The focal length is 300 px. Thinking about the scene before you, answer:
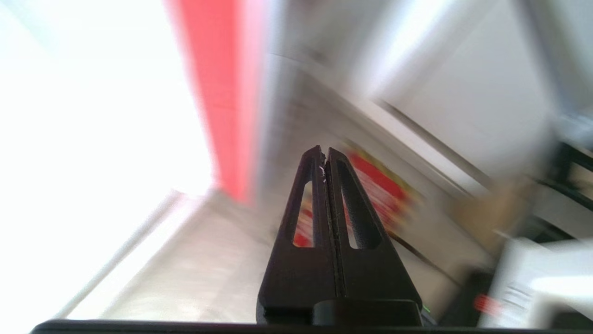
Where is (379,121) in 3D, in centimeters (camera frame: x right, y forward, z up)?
(37.9, 139.9, 21.7)

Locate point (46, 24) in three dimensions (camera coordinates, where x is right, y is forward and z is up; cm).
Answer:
(-30.0, 36.0, 17.1)

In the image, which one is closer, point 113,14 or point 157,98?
point 113,14

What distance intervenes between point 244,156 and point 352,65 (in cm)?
75.6

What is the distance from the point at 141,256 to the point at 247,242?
1.261 ft

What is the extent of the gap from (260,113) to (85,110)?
11.00 inches

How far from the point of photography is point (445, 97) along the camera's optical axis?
3.635ft

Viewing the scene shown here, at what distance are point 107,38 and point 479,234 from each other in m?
1.537

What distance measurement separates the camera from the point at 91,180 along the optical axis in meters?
0.599

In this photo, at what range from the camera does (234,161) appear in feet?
2.579

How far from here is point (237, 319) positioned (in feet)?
3.613

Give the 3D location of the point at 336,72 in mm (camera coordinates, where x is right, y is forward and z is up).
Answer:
(173, 1327, 423)

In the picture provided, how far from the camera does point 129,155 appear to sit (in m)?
0.648

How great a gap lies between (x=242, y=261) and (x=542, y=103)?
1143mm

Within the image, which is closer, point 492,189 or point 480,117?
point 480,117

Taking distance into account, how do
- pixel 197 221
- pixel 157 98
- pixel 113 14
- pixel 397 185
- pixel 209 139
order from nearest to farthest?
pixel 113 14 < pixel 157 98 < pixel 209 139 < pixel 197 221 < pixel 397 185

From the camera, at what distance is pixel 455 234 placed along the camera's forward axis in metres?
1.403

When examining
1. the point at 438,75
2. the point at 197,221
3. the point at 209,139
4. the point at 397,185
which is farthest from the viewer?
the point at 397,185

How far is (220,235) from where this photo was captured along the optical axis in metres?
1.206

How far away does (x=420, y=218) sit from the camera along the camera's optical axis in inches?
55.04

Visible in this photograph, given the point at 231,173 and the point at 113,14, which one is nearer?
the point at 113,14

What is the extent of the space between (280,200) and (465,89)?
811 millimetres

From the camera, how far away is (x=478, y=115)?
3.513 ft
